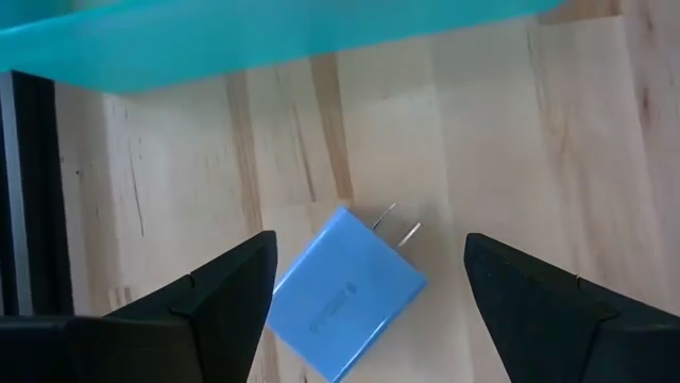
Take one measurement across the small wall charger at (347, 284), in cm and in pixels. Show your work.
True span ≈ 5.2 cm
Edge pixels: (292, 347), (385, 243)
Span in pixels = sqrt((385 - 292)^2 + (347 - 243)^2) = 140 px
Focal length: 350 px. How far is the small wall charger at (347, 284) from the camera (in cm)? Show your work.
Distance from the camera = focal length * true span / span in pixels = 350 * 5.2 / 140 = 13.0 cm
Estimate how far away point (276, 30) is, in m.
0.131
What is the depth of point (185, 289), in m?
0.069
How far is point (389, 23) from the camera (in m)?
0.144
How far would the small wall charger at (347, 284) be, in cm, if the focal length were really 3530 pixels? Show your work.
Distance from the camera = focal length * true span / span in pixels = 3530 * 5.2 / 140 = 131.1 cm
